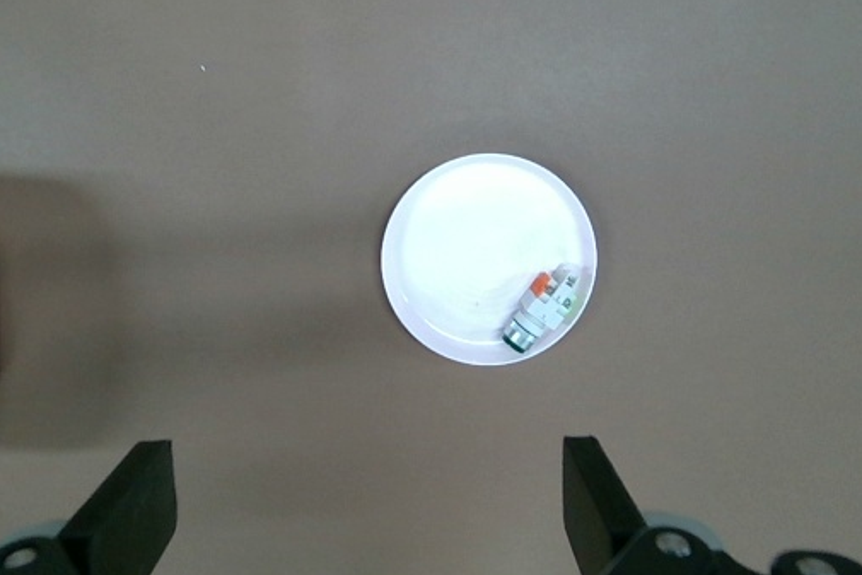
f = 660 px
is the gripper right of the plate near column 458, row 260
(Y/N)
N

Does the TCP fall short of the block near column 540, row 309 after 20 cm along its heading? (Y/N)
Y

How far does the arm still need to advance before the fingertips are even with the plate near column 458, row 260? Answer in a sentence.
I'd say 41.7 cm.

What direction, left or right, puts the gripper in line with the block near column 540, row 309? Answer in a sentence.
It's right for the block near column 540, row 309.

